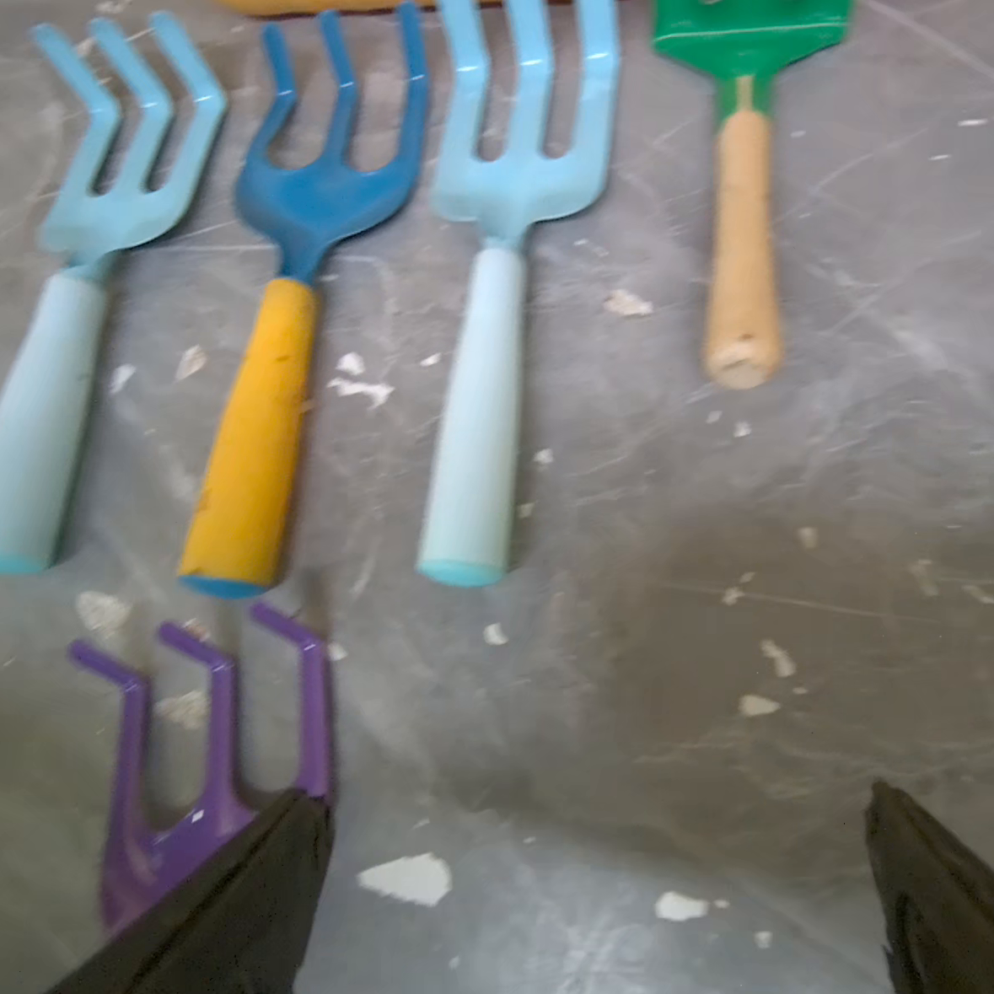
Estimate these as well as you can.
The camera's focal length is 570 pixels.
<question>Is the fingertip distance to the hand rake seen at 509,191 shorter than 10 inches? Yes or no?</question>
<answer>Yes</answer>
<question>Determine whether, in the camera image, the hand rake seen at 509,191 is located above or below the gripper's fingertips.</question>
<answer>Above</answer>
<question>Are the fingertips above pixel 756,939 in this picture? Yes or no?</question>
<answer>Yes</answer>
